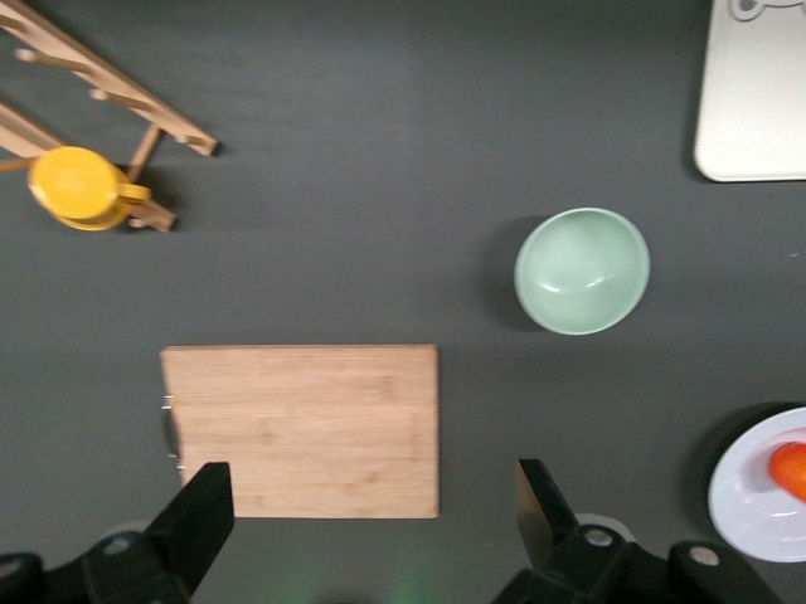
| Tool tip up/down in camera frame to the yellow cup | Up |
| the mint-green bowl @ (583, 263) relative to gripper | Right 20.7 cm, up 7.7 cm, forward 38.7 cm |
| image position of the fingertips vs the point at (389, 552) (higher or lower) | Higher |
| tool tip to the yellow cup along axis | 29.7 cm |
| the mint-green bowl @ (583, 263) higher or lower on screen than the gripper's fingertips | Higher |
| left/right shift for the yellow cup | Left 29.8 cm |
